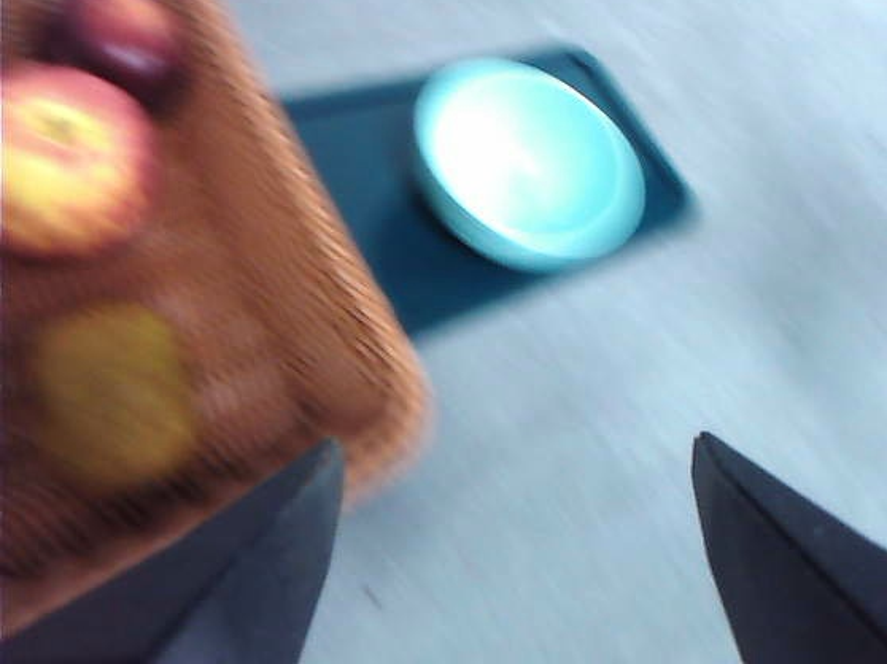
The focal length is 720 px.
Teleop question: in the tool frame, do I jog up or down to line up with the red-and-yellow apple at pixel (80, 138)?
Up.

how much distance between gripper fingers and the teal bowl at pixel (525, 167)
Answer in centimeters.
33.4 centimetres.

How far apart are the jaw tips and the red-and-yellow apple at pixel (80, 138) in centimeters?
24.0 centimetres.

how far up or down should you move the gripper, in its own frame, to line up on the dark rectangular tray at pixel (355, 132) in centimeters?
0.7 centimetres up.

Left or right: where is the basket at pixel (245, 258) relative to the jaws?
Left.

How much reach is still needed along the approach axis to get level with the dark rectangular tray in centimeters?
31.7 centimetres.

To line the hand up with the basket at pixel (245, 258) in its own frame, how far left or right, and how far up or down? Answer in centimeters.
12.9 centimetres left, then 3.6 centimetres down.

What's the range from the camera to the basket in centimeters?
33.6 centimetres.

